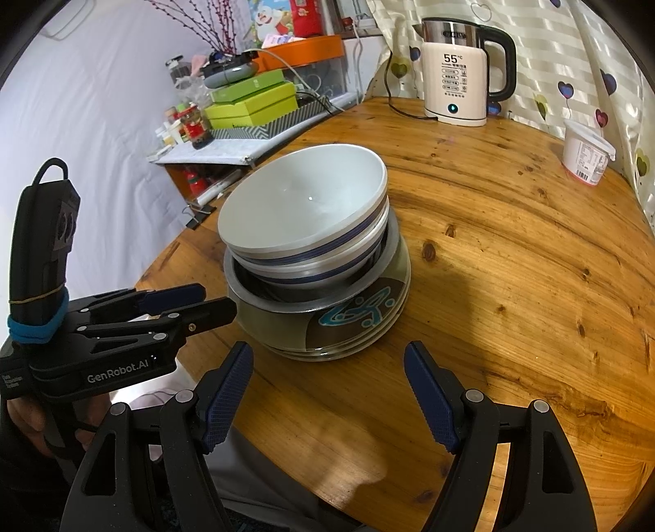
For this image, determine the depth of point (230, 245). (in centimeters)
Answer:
13.0 cm
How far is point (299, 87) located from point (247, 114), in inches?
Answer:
7.7 in
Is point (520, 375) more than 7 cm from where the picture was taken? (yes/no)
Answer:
yes
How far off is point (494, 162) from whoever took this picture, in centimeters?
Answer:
29.4 cm
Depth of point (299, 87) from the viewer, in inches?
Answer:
21.4 in
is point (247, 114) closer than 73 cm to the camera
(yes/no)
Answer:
yes
